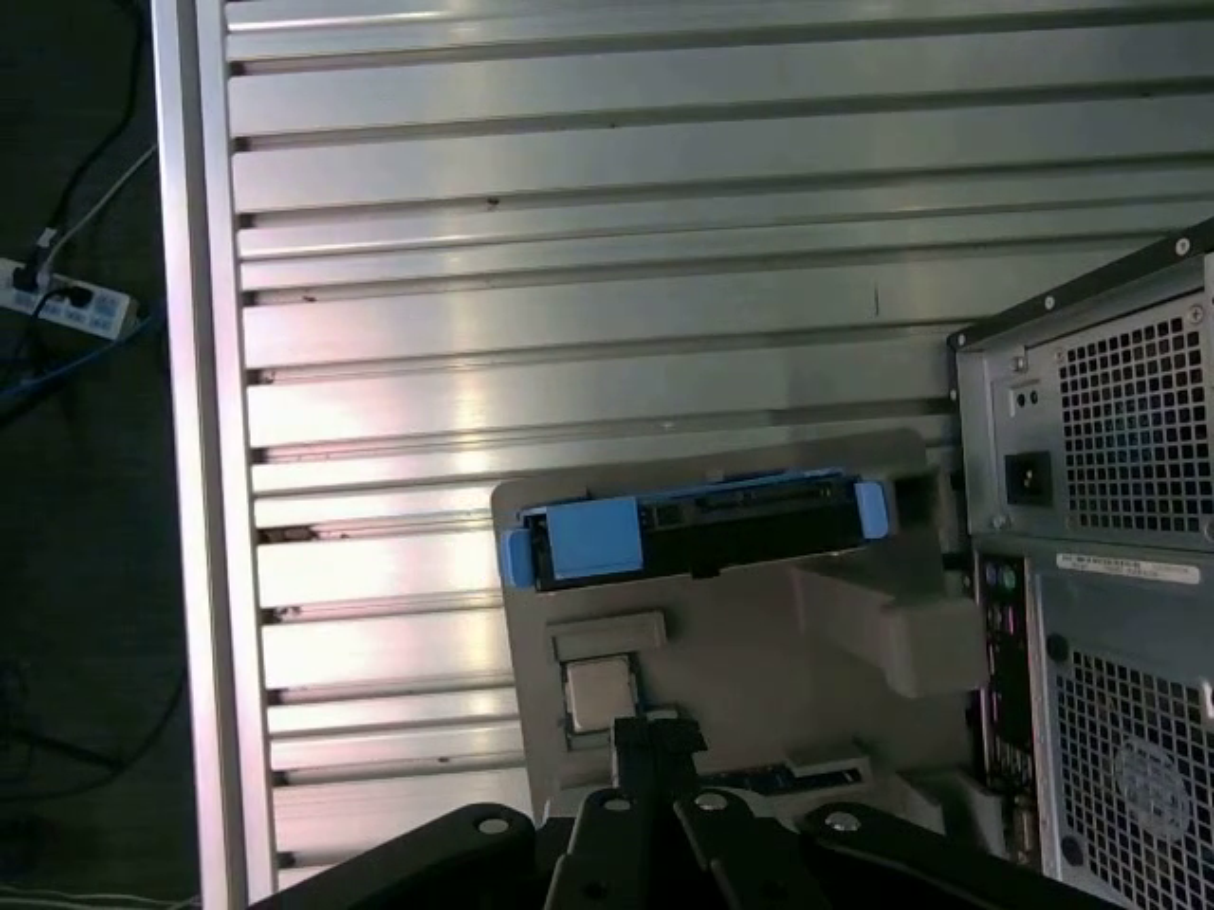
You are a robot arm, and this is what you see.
How much jaw opening does the processor chip at (604, 692) require? Answer in cm. -> 3.3 cm
How much is the distance from the processor chip at (604, 692) to the disk at (693, 533)? Answer in cm. -> 16.2 cm
